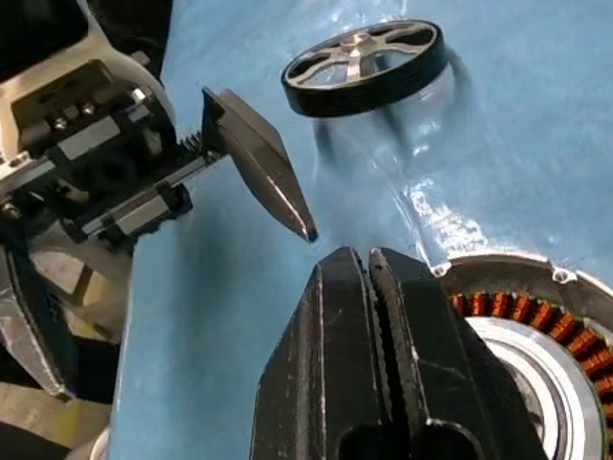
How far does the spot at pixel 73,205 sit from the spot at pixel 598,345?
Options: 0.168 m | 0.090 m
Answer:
0.168 m
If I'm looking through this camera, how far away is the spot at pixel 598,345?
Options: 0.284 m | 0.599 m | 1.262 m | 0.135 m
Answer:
0.135 m
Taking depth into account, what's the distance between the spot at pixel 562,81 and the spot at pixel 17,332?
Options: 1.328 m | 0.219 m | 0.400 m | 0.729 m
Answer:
0.219 m
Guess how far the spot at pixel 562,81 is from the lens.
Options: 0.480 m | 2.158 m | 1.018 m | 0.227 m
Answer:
0.227 m
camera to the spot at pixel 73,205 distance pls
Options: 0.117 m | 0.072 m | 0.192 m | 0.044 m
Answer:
0.192 m
